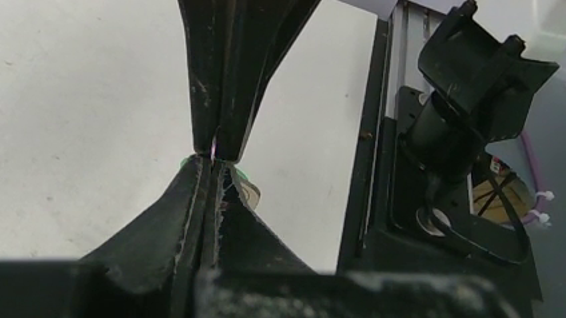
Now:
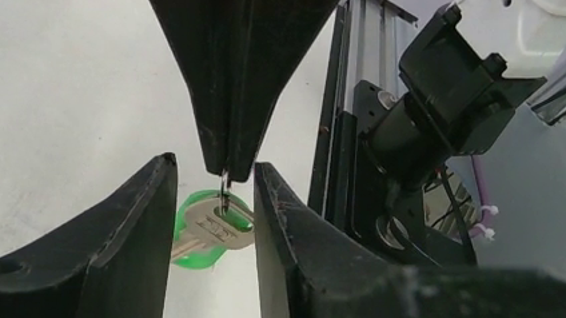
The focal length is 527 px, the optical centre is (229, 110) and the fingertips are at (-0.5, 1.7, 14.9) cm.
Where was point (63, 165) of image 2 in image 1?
[125, 183]
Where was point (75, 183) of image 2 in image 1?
[136, 197]
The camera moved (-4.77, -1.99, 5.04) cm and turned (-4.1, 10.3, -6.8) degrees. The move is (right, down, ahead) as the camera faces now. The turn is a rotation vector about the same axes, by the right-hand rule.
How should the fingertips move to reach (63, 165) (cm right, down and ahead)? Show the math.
In image 1: (125, 183)
Lens distortion: small
With the camera's turn undone = (125, 183) rotated by (4.1, -10.3, 6.8) degrees = (17, 129)
Disparity in x = 17 - 63 = -46 px
Pixels from centre = 17 - 229 = -212 px
Depth = (focal length · move right - pixels from centre · move ahead) / disparity = (527 · (-4.77) - (-212) · 5.04) / (-46) = (-2513.79 - (-1068.48)) / (-46) = -1445.31 / (-46) = 31.4 cm
Right of the camera = (x - centre x) · depth / focal length = (63 - 229) · 31.4 / 527 = -9.9 cm
Down from the camera = (y - centre y) · depth / focal length = (165 - 110) · 31.4 / 527 = 3.3 cm
Offset = (right, down, depth) - fingertips = (-9.9, 3.3, 31.4) - (-0.5, 1.7, 14.9) = (-9.4, 1.6, 16.5) cm
Is that point where the fingertips would close? no
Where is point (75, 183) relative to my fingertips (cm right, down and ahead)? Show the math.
In image 1: (136, 197)
Lens distortion: small
With the camera's turn undone = (136, 197) rotated by (4.1, -10.3, 6.8) degrees = (27, 144)
Disparity in x = 27 - 75 = -48 px
Pixels from centre = 27 - 229 = -202 px
Depth = (focal length · move right - pixels from centre · move ahead) / disparity = (527 · (-4.77) - (-202) · 5.04) / (-48) = (-2513.79 - (-1018.08)) / (-48) = -1495.71 / (-48) = 31.2 cm
Right of the camera = (x - centre x) · depth / focal length = (75 - 229) · 31.2 / 527 = -9.1 cm
Down from the camera = (y - centre y) · depth / focal length = (183 - 110) · 31.2 / 527 = 4.3 cm
Offset = (right, down, depth) - fingertips = (-9.1, 4.3, 31.2) - (-0.5, 1.7, 14.9) = (-8.6, 2.6, 16.3) cm
Is that point where the fingertips would close? no
